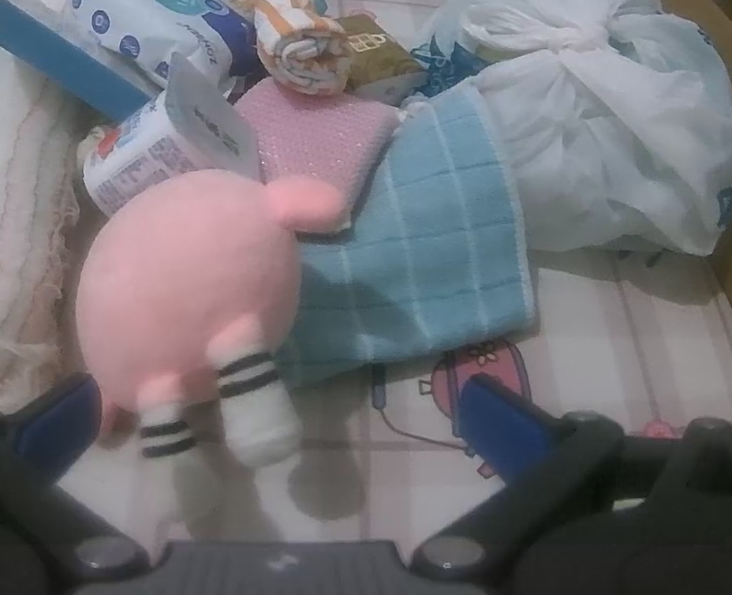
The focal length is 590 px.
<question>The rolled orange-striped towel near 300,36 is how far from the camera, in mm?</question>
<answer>approx. 291 millimetres</answer>
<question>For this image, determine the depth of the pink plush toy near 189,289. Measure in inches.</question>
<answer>approx. 7.4 inches</answer>
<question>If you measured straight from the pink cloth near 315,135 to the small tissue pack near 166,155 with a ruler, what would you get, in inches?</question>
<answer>approx. 3.6 inches</answer>
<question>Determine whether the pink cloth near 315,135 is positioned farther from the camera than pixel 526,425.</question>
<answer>yes</answer>
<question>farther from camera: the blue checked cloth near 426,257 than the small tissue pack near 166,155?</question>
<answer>yes</answer>
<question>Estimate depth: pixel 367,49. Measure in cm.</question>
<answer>approx. 35.2 centimetres</answer>
